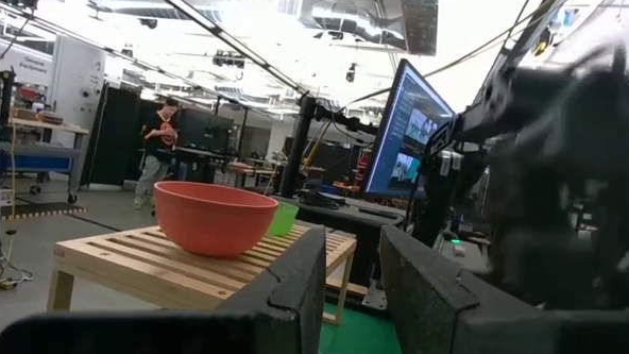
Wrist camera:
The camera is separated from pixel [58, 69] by 4.72 metres.
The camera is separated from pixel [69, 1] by 4.84 metres.
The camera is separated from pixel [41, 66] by 4.67 metres.
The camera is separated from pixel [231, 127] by 5.03 metres.
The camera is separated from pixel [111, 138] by 5.11 metres.
